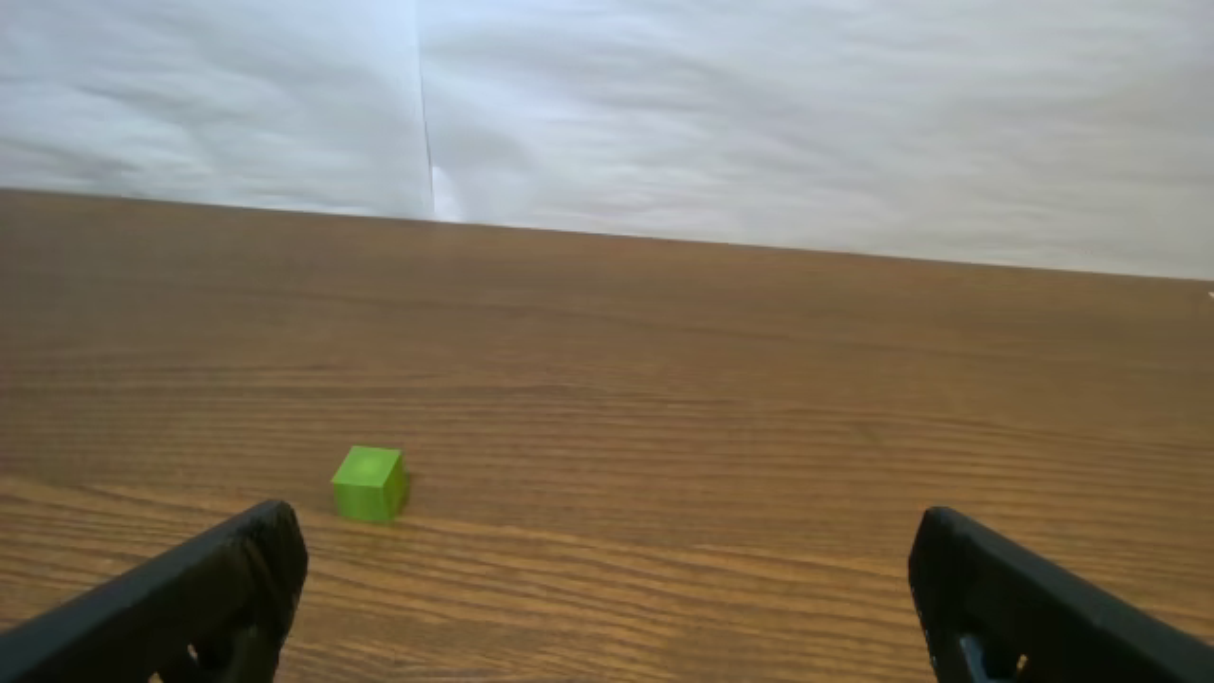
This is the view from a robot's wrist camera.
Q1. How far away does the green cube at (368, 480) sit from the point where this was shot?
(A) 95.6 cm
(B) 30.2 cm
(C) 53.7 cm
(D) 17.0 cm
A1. (B) 30.2 cm

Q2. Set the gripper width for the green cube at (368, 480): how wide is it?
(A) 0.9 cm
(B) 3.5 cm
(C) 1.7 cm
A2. (B) 3.5 cm

